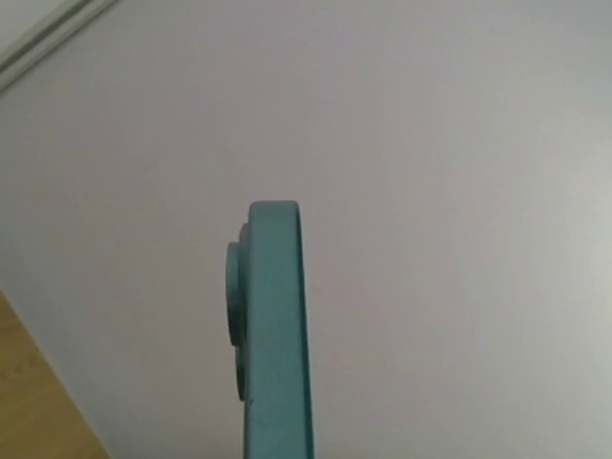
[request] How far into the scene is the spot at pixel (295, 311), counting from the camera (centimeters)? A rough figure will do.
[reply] Approximately 7 cm
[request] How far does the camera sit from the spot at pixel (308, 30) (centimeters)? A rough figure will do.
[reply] Approximately 73 cm
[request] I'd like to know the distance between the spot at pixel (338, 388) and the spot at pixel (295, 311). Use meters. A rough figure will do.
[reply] Approximately 0.71 m
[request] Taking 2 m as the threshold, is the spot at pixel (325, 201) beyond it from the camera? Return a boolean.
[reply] False
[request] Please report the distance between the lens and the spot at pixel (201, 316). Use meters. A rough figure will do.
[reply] Approximately 0.77 m
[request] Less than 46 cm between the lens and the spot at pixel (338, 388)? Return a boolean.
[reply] False
